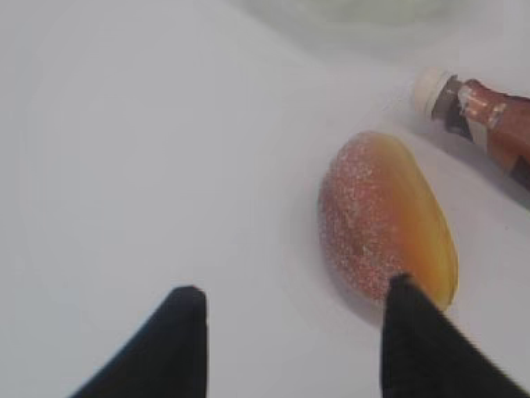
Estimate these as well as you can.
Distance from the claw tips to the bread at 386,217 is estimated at 23 centimeters.
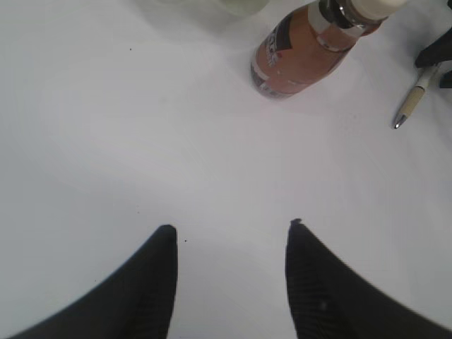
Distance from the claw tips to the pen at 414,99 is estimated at 33 centimeters.
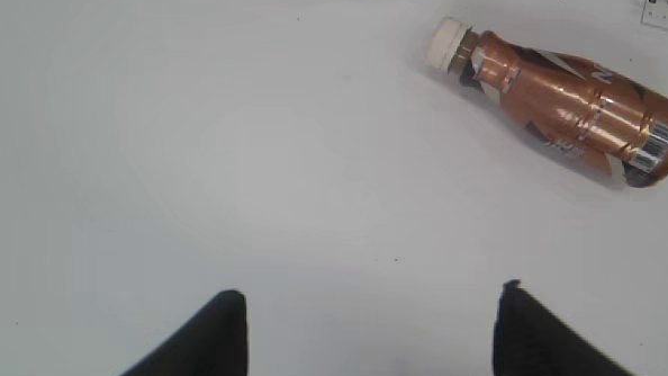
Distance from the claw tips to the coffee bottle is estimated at 26 centimeters.
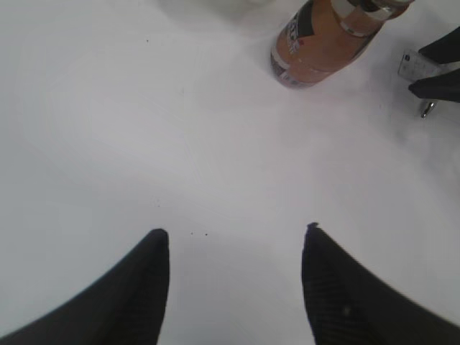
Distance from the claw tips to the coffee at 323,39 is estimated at 18 centimeters.
